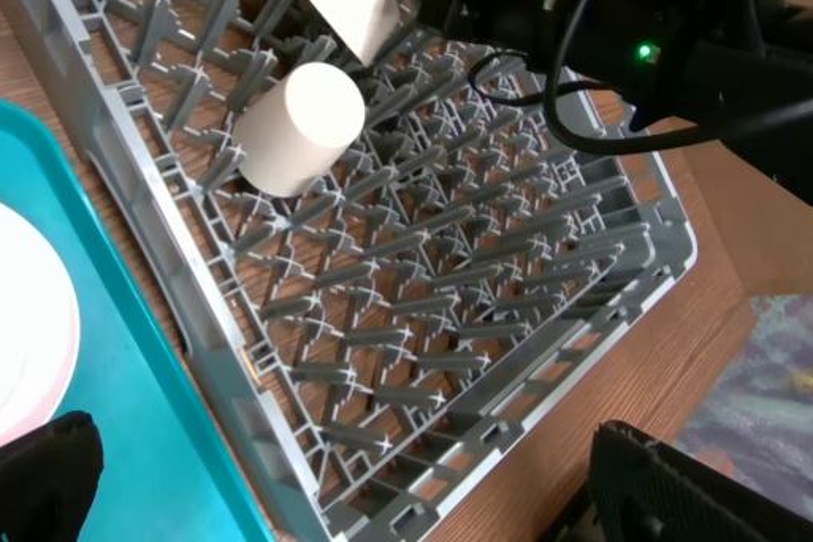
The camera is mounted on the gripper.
- the small white cup at (x=298, y=129) aperture needed: 60 millimeters
- the grey rack distance from lens: 448 millimeters
- true length of the small white cup at (x=298, y=129): 102 millimeters
